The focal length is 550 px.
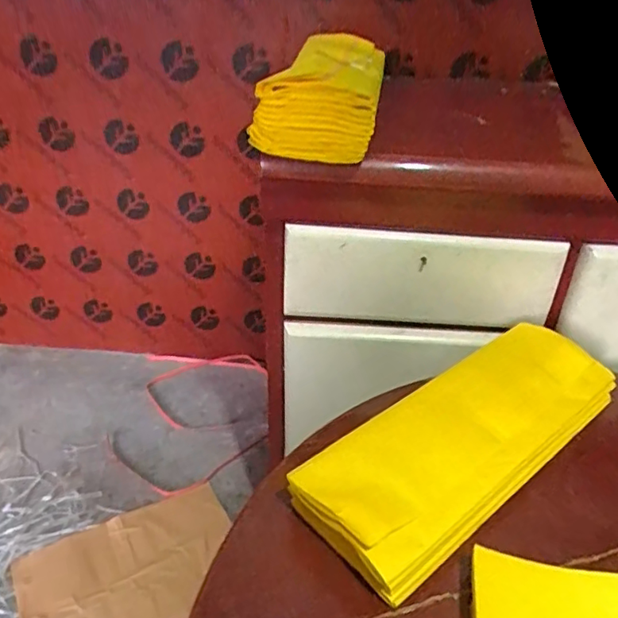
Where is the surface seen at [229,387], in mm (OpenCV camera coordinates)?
(-196, 194, 1361)

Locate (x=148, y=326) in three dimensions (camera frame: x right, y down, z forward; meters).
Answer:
(-0.402, 0.043, 1.374)

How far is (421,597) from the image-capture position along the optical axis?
41.1 cm

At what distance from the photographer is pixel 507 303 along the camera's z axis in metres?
0.690

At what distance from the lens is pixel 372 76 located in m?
0.691

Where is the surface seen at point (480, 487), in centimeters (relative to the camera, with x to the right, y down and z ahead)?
(14.1, 14.6, 44.9)

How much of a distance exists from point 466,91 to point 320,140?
2.034 feet

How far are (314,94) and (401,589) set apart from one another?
439 millimetres

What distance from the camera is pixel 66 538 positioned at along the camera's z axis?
96.0 centimetres

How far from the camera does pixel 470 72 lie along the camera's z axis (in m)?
1.019

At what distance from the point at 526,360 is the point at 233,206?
0.770 meters

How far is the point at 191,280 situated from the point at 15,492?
57.1cm

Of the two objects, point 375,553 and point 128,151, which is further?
point 128,151

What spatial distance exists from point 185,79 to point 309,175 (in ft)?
1.825

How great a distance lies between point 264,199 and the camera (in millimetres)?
660

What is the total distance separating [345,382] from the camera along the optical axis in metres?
0.760

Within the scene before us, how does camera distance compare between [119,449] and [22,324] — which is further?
[22,324]

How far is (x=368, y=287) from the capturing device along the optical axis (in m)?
0.683

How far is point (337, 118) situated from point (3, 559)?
2.939 ft

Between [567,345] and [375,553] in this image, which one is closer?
[375,553]

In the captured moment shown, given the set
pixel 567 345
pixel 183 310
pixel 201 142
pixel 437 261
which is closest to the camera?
pixel 567 345

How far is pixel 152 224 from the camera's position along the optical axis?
1207 mm

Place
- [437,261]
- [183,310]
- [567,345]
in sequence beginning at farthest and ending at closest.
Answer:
[183,310] → [437,261] → [567,345]
